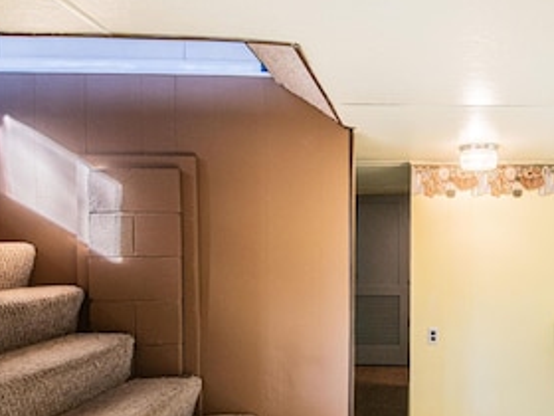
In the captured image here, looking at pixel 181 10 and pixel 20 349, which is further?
pixel 20 349

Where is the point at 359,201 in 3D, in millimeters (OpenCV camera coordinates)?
(1020, -78, 5794)

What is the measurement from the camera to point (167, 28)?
1.42 m

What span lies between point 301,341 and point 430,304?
1.08 m

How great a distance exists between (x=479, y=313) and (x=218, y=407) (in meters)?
1.74

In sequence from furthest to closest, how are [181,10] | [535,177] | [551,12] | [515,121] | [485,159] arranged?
[535,177] → [485,159] → [515,121] → [181,10] → [551,12]

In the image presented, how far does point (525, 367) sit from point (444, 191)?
135 centimetres

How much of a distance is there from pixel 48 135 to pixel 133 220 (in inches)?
24.1

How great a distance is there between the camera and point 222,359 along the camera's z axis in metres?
2.66

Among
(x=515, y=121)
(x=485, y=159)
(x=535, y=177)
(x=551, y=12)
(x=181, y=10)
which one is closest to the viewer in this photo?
(x=551, y=12)

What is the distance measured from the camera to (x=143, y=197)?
2755mm

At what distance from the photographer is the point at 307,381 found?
255 cm

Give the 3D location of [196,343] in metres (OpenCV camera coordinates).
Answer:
(-0.37, 0.70, 2.67)

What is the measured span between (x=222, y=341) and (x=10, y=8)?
5.69 feet

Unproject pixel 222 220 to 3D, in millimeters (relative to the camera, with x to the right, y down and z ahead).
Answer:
(-236, 76, 2715)

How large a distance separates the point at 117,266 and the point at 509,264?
7.67 feet

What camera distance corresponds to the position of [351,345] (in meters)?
2.56

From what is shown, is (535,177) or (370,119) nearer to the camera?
(370,119)

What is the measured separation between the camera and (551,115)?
6.21 ft

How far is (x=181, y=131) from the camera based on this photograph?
2.77m

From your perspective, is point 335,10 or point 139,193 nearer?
point 335,10

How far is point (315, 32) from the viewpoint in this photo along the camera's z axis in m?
1.31

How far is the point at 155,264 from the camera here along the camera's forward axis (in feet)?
8.90
